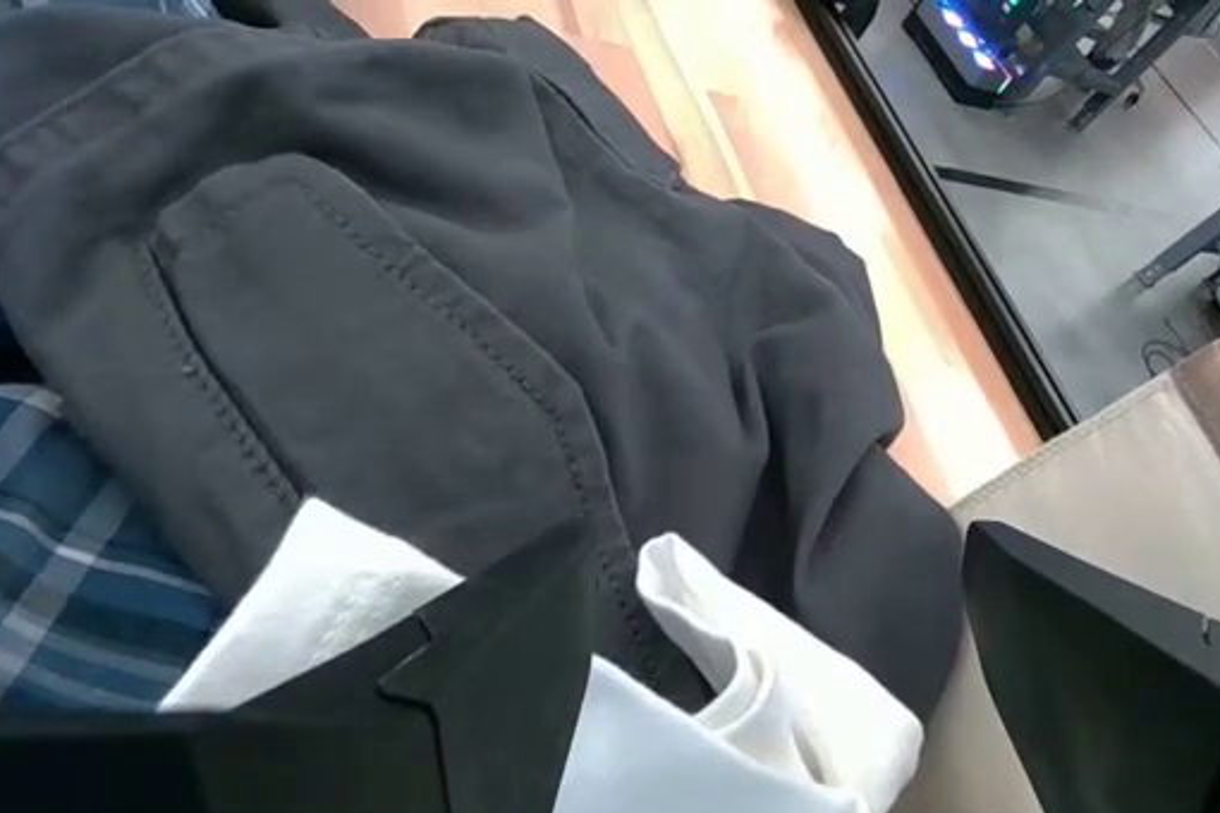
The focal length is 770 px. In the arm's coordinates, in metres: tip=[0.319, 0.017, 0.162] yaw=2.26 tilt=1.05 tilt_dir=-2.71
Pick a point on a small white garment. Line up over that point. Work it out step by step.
Small white garment: pixel (742, 694)
Going straight down, the gripper lands at: (684, 649)
Offset right in the image ≈ 0.006 m
Offset up in the image ≈ -0.010 m
Image right, in the arm's axes = (cos(yaw), sin(yaw)) = (cos(2.26), sin(2.26)) = (-0.636, 0.772)
Image up, in the arm's axes = (-sin(yaw), cos(yaw)) = (-0.772, -0.636)
Move = offset right · image right + offset up · image up = 0.006 · (-0.636, 0.772) + (-0.010) · (-0.772, -0.636) = (0.004, 0.011) m
New position = tip + move = (0.319, 0.017) + (0.004, 0.011) = (0.323, 0.028) m
Distance to move = √(0.004² + 0.011²) = 0.012 m
Already lined up (within 0.02 m)? 0.012 < 0.02, so yes
